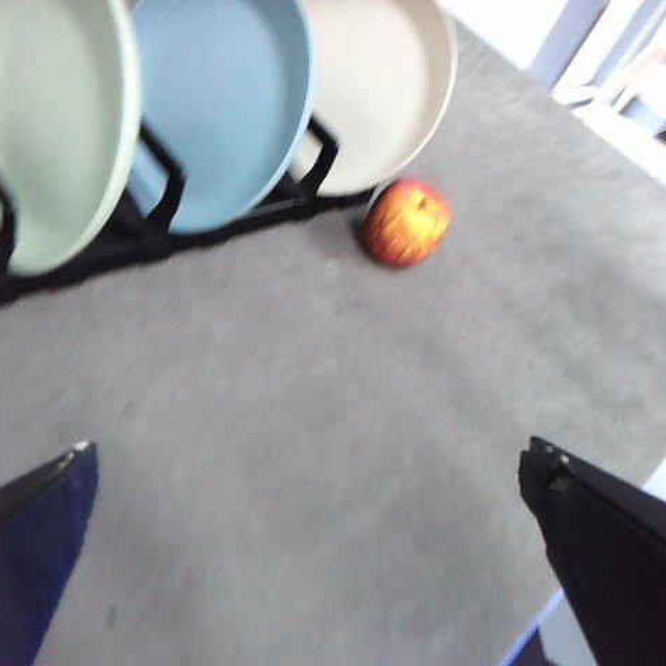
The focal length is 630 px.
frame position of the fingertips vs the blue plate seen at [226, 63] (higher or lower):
lower
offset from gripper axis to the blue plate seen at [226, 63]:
left 2.5 inches; up 3.8 inches
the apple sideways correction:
right 3.2 inches
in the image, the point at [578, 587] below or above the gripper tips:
below
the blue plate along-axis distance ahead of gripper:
15.7 inches
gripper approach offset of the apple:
16.4 inches
